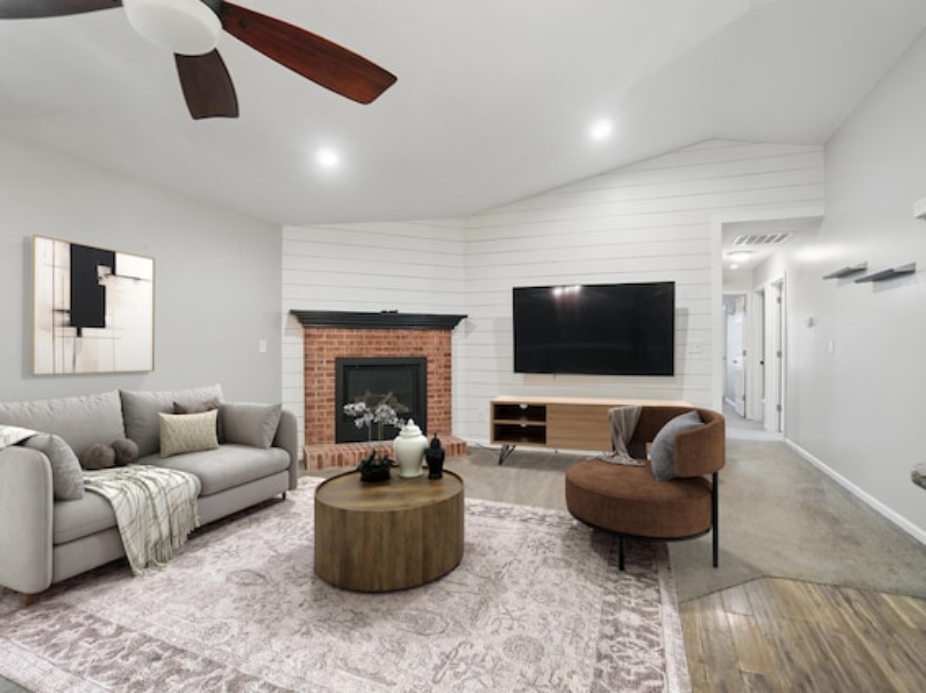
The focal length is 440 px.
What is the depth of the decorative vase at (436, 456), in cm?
256.2
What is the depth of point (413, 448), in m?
2.559
